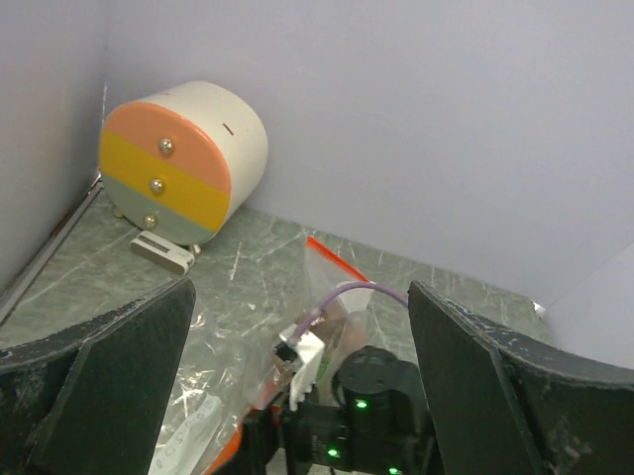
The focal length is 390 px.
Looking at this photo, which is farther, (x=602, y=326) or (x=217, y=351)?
(x=602, y=326)

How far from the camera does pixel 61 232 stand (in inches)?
25.20

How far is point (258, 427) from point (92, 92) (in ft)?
2.017

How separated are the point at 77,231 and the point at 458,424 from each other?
70.6 cm

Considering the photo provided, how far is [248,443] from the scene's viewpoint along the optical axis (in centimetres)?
35.5

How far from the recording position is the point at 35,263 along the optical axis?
596 mm

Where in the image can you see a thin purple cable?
(365, 285)

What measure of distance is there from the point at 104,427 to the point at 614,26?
85.2 centimetres

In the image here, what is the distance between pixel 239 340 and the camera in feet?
2.058

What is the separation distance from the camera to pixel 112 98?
717mm

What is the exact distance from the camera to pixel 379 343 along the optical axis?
743mm

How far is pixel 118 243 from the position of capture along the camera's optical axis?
0.664 metres

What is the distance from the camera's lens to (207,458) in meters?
0.486

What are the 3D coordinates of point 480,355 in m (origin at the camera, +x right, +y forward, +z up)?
(0.037, 0.086, -0.026)

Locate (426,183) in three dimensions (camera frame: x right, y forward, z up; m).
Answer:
(0.237, 0.831, 0.121)

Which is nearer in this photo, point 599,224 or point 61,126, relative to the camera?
point 61,126

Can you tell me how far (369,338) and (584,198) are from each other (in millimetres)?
578
